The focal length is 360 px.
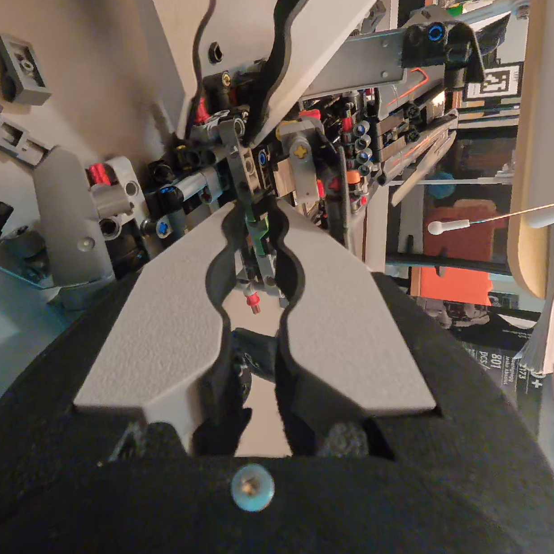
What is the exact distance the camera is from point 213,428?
0.634 feet

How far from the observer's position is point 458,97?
2142mm

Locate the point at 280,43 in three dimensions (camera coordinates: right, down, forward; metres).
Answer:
(0.001, -0.074, 0.107)

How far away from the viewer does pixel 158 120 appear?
0.14 metres

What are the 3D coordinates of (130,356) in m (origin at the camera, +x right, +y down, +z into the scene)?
(-0.029, 0.015, 0.072)

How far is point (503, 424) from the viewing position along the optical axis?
0.07m

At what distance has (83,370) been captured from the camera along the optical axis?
0.228 ft

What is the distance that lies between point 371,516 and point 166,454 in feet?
0.10

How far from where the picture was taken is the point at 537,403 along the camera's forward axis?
1.438 feet

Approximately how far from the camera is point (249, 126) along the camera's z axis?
13.1 cm

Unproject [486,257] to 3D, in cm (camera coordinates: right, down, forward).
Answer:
(67.3, -7.5, 122.0)

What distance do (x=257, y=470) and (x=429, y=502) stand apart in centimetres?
2.3

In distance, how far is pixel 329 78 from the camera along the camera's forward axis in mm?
159

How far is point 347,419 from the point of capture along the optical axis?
0.07 meters
